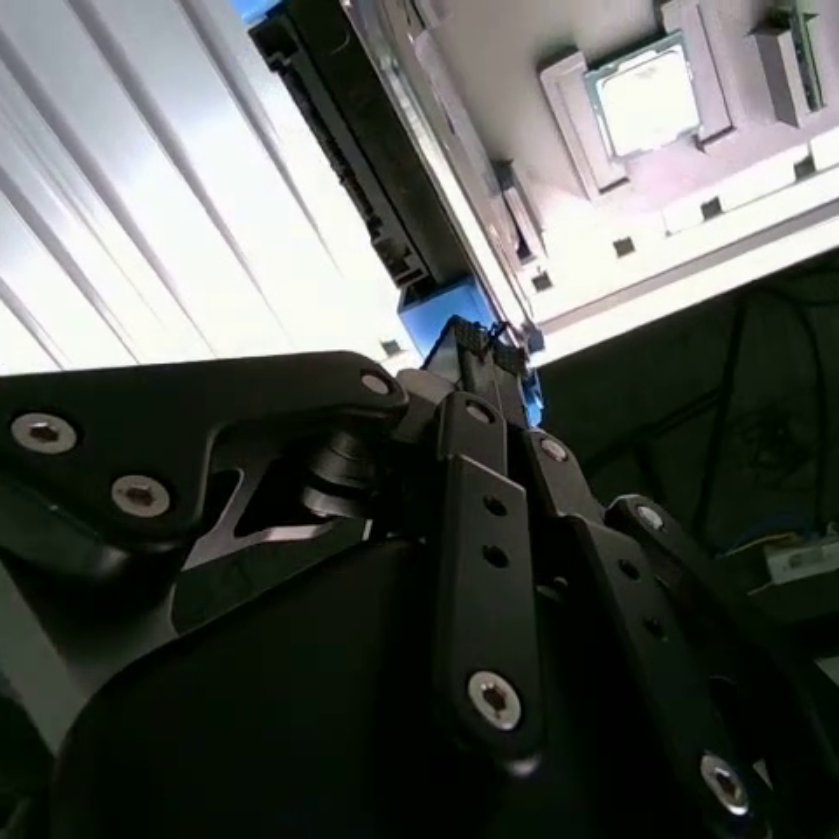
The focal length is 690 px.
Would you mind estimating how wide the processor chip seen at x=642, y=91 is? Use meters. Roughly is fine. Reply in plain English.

Width-wise, the processor chip seen at x=642, y=91 comes in at 0.04 metres.

